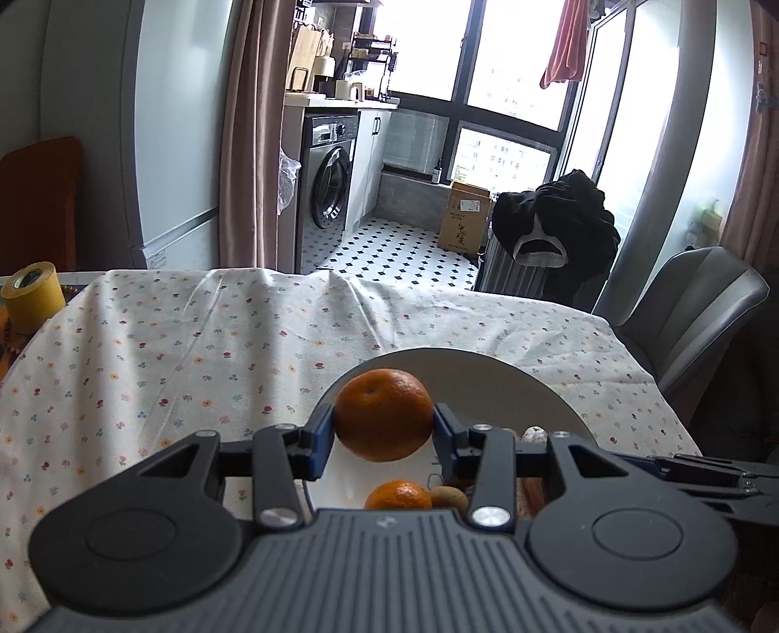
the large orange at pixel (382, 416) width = 3.6 centimetres.
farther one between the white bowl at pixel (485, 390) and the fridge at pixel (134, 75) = The fridge.
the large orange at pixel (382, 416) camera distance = 12.3 centimetres.
